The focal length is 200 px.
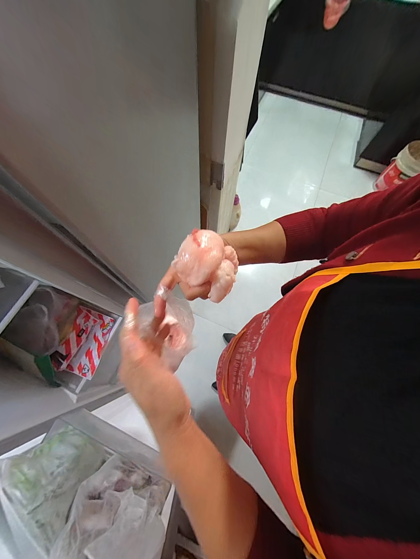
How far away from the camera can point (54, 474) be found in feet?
1.02

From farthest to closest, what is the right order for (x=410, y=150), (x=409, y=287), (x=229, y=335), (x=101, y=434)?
1. (x=410, y=150)
2. (x=229, y=335)
3. (x=101, y=434)
4. (x=409, y=287)

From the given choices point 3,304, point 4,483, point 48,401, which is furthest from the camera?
point 48,401

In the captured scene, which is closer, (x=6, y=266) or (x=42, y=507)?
(x=42, y=507)

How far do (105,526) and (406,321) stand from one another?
0.47 m

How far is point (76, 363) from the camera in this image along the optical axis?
73.3 centimetres

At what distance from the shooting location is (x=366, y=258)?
192 mm

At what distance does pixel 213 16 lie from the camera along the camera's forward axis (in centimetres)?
40.0

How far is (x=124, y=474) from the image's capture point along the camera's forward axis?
1.119 feet

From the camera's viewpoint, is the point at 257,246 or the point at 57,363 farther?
the point at 57,363

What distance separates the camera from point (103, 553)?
256 millimetres

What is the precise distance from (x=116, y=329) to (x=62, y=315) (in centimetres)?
19.6

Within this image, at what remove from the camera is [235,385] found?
0.39m

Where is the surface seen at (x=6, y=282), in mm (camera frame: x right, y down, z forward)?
(-490, 6, 469)

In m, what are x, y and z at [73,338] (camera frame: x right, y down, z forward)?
(-0.523, 0.228, 0.746)

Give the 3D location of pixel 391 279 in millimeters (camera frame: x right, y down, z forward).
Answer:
(151, 0, 162)

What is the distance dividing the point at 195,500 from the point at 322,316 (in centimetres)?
21.9

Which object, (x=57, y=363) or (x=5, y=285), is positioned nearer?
(x=5, y=285)

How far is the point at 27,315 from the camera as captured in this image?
0.69 meters

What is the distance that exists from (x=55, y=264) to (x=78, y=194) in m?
0.38

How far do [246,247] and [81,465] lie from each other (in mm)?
474

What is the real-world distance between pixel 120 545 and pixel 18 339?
0.69 metres

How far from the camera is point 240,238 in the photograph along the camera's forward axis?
1.061 feet
